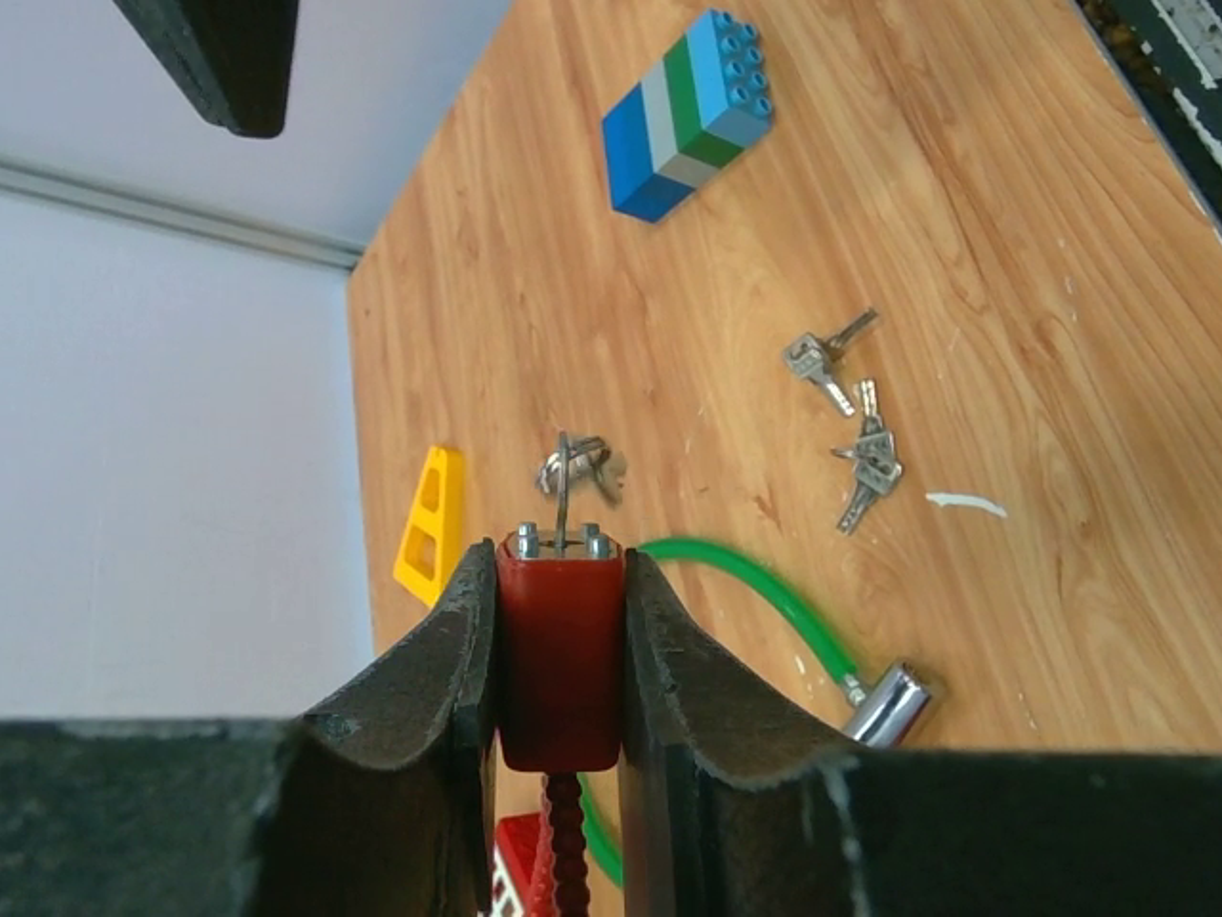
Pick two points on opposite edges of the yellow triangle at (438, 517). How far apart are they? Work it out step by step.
Real span ≈ 12.2 cm
Opposite edges: (416, 597), (457, 454)
Span in the image = √((457 - 416)² + (597 - 454)²) = 149 px
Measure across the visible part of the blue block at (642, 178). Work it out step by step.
Real span ≈ 7.1 cm
Opposite edges: (609, 111), (662, 217)
Span in the image = √((662 - 609)² + (217 - 111)²) = 119 px
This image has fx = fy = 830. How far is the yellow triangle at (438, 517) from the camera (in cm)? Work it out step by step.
Distance from the camera = focal length × real span / span in the image = 830 × 12.2 / 149 = 68.0 cm
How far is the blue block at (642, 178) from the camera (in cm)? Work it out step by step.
Distance from the camera = focal length × real span / span in the image = 830 × 7.1 / 119 = 49.5 cm
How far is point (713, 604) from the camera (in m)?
0.423
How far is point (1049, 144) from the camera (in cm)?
30.3
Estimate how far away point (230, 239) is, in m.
0.913
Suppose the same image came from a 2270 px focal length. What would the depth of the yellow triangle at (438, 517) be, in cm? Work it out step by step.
Distance from the camera = focal length × real span / span in the image = 2270 × 12.2 / 149 = 185.9 cm
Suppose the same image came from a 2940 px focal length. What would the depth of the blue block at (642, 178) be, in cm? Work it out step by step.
Distance from the camera = focal length × real span / span in the image = 2940 × 7.1 / 119 = 175.4 cm
